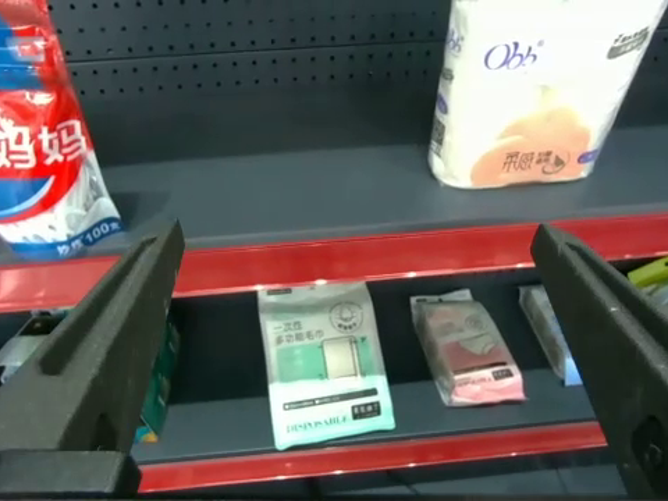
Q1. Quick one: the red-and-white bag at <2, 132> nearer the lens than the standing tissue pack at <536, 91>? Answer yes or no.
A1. yes

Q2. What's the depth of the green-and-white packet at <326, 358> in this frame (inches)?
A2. 27.2 inches

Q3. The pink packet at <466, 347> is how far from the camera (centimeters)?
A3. 73.4 centimeters

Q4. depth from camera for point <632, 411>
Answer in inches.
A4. 3.4 inches

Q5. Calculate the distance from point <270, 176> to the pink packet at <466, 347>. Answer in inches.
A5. 17.7 inches

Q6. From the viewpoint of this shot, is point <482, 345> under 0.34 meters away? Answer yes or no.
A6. no

